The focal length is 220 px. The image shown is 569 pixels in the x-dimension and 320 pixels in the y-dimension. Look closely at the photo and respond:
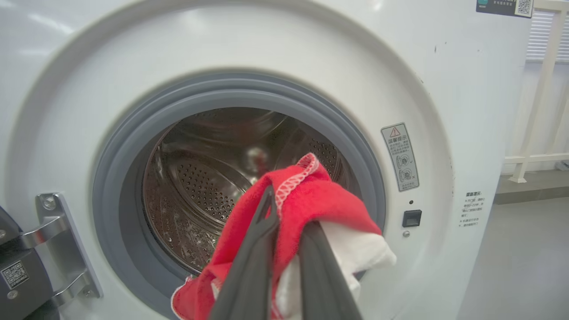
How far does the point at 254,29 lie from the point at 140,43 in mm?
95

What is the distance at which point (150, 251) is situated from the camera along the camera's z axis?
283 mm

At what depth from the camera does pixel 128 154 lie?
0.659 feet

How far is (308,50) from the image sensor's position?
18.9cm

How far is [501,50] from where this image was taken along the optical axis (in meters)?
0.190

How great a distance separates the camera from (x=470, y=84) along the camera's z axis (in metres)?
0.197

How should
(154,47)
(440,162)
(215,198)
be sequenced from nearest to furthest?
(154,47)
(440,162)
(215,198)

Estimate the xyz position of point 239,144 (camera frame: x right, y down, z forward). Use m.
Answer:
(-0.115, -0.027, 0.563)

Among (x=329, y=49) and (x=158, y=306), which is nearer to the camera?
(x=329, y=49)

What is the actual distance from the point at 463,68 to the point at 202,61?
0.772 feet

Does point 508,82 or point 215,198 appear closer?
point 508,82

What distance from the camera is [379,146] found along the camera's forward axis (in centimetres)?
22.5

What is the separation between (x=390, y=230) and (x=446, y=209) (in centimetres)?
6.6

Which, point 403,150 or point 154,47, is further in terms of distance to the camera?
point 403,150

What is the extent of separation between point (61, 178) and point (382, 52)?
1.064 ft

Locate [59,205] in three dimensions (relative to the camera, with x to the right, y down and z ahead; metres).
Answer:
(-0.225, 0.051, 0.206)

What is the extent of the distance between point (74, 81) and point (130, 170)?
3.57 inches

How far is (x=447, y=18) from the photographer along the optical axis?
0.179 metres

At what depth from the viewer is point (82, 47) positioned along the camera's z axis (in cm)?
16.8

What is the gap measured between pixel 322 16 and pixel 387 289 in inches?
13.00

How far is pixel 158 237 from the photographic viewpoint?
0.316 metres

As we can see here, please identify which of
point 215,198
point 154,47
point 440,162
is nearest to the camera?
point 154,47

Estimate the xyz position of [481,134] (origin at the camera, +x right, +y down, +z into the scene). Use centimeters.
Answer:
(20.1, -2.1, 21.3)
